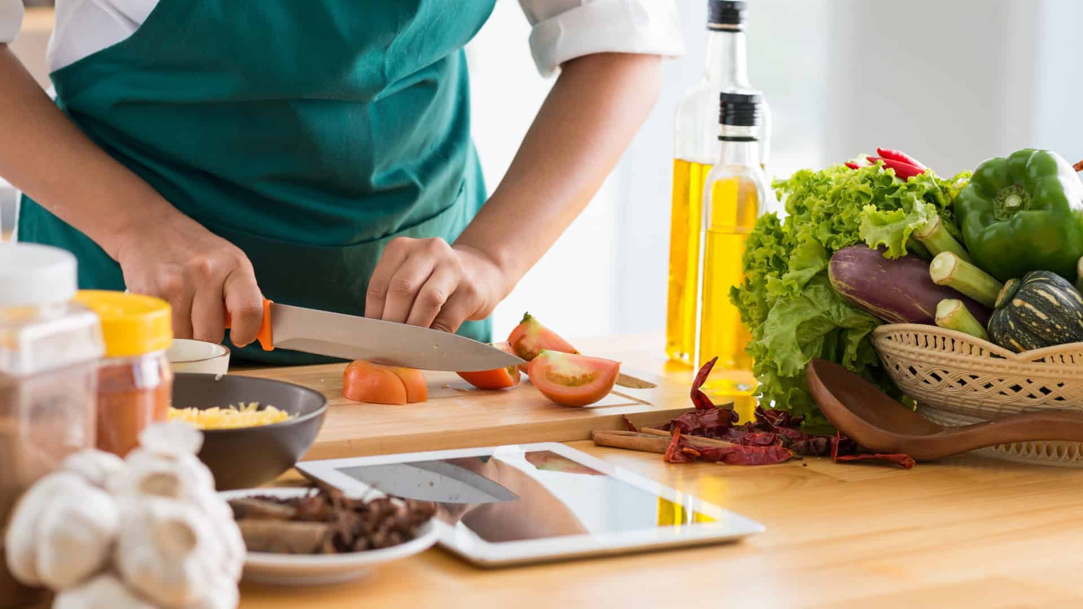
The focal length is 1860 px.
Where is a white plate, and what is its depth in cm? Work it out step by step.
Location: (323, 563)
Edge pixels: (249, 552), (429, 547)
Size in pixels = √((429 - 249)² + (552 - 547)²) = 180 px
True size ≈ 8.8 cm
Distance = focal length · true size / size in pixels = 1860 · 8.8 / 180 = 90.9 cm
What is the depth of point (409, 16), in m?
1.469
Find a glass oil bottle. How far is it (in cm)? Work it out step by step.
Location: (728, 241)
Edge pixels: (719, 392), (741, 91)
Size in pixels = √((741 - 719)² + (392 - 91)²) = 302 px
True size ≈ 22.5 cm
Distance = focal length · true size / size in pixels = 1860 · 22.5 / 302 = 138.6 cm
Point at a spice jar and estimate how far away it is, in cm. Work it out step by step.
Location: (130, 366)
Edge pixels: (123, 455), (132, 295)
Size in pixels = √((132 - 123)² + (455 - 295)²) = 160 px
True size ≈ 7.8 cm
Distance = focal length · true size / size in pixels = 1860 · 7.8 / 160 = 90.7 cm
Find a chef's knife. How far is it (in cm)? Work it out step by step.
Location: (375, 341)
Edge pixels: (228, 318), (522, 363)
Size in pixels = √((522 - 228)² + (363 - 318)²) = 297 px
True size ≈ 20.5 cm
Distance = focal length · true size / size in pixels = 1860 · 20.5 / 297 = 128.4 cm
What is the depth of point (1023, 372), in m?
1.170
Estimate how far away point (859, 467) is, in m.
1.185
